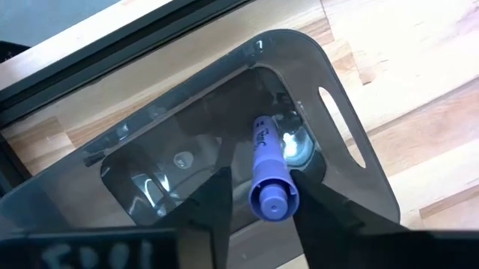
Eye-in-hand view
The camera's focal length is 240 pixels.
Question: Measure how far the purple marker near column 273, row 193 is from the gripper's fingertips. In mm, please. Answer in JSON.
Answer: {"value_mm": 30}

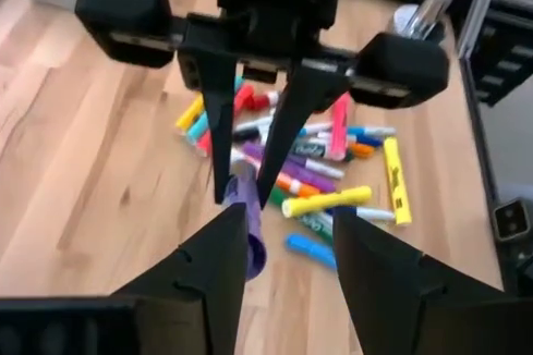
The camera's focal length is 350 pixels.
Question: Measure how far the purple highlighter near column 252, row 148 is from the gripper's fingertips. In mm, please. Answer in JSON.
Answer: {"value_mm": 318}

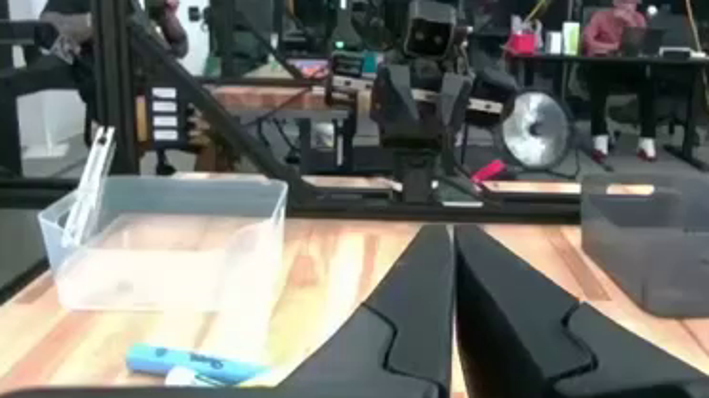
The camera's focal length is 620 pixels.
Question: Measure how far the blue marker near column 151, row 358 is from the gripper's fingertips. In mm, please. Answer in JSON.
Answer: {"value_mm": 395}

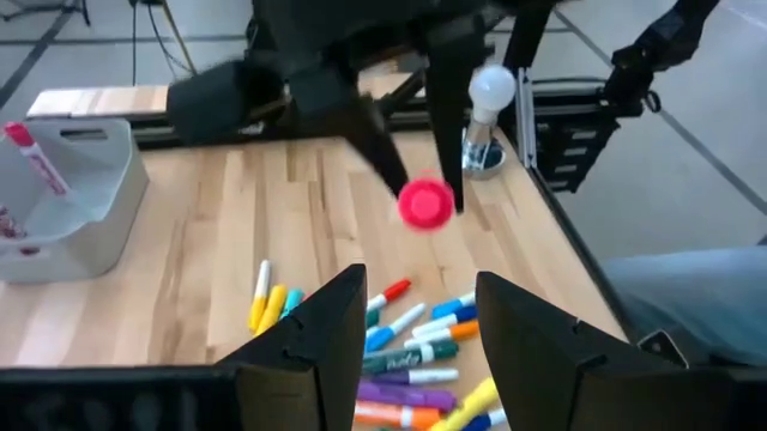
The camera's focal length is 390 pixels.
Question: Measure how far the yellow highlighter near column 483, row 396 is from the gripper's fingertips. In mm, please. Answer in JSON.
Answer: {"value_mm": 302}

